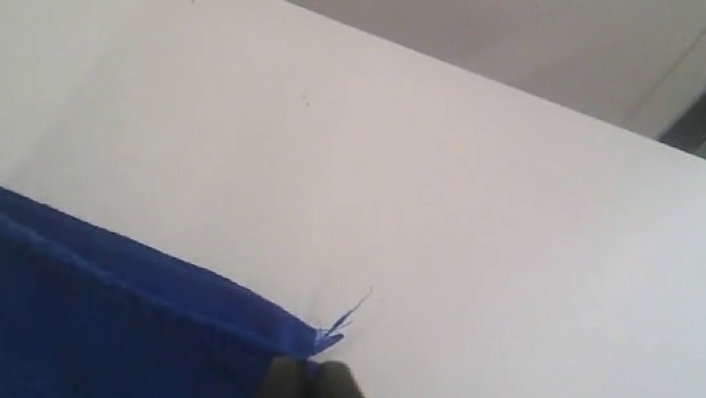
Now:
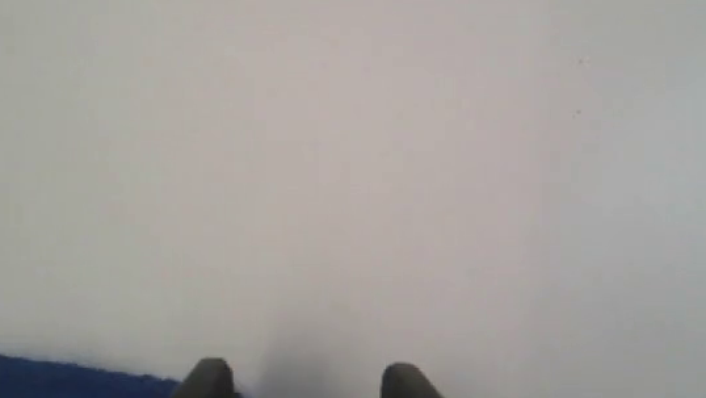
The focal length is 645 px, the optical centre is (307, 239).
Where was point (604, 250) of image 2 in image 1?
[436, 239]
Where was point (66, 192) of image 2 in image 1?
[253, 178]
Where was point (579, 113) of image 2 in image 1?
[437, 196]
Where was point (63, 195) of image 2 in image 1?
[252, 179]
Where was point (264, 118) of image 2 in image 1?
[326, 171]
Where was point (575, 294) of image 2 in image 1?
[423, 249]
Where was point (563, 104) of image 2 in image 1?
[432, 192]
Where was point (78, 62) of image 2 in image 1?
[262, 137]
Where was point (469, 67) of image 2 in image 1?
[401, 172]
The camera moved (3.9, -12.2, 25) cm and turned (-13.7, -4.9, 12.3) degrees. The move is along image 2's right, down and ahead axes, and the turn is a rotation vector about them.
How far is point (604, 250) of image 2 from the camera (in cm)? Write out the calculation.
Same point in image 1: (436, 239)
Lens distortion: small
Corrected for the turn = (436, 239) rotated by (13.7, 4.9, -12.3) degrees = (480, 45)
Shift in y = 45 − 250 = -205 px
Pixels from centre = 45 − 239 = -194 px
Depth = (focal length × move down − pixels from centre × move ahead) / shift = (645 × (-12.2) − (-194) × 25) / (-205) = (-7869 − (-4850)) / (-205) = -3019 / (-205) = 14.7 cm
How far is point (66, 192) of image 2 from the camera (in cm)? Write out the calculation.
Same point in image 1: (253, 178)
Lens distortion: small
Corrected for the turn = (253, 178) rotated by (13.7, 4.9, -12.3) degrees = (277, 25)
Shift in x = 277 − 66 = 211 px
Pixels from centre = 277 − 307 = -30 px
Depth = (focal length × move right − pixels from centre × move ahead) / shift = (645 × 3.9 − (-30) × 25) / 211 = (2515.5 − (-750)) / 211 = 3265.5 / 211 = 15.5 cm
